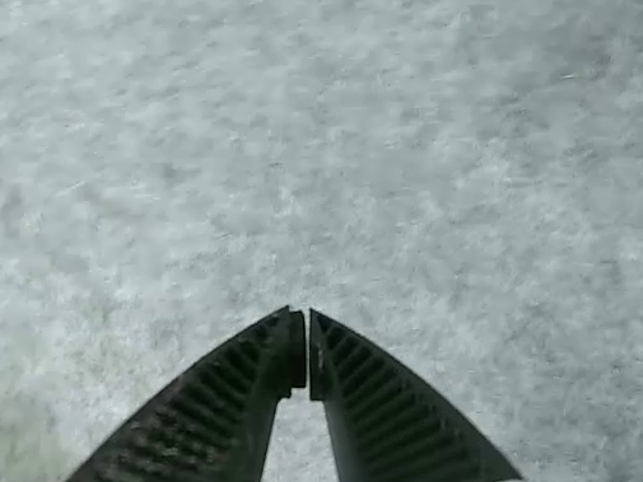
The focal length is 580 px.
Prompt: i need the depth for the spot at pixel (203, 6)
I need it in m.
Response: 0.239 m

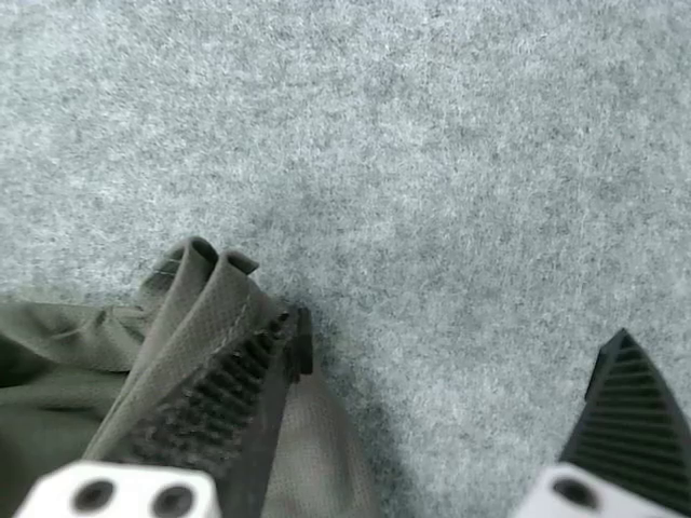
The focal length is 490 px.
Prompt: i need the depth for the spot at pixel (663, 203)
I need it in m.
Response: 0.162 m

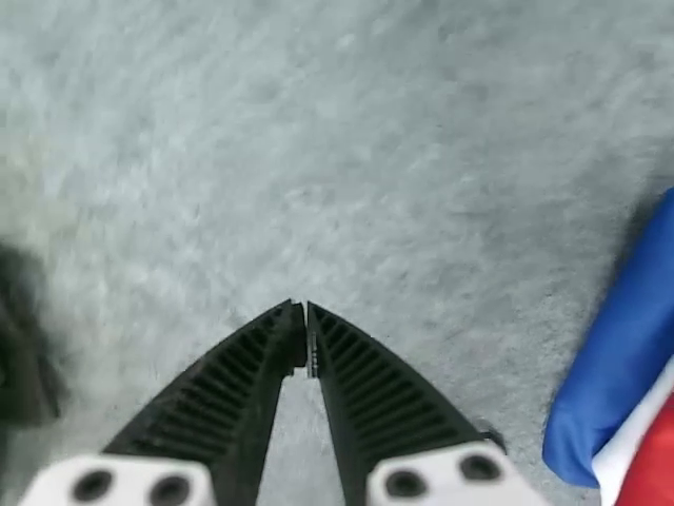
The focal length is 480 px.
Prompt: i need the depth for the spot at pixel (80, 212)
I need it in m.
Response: 0.228 m

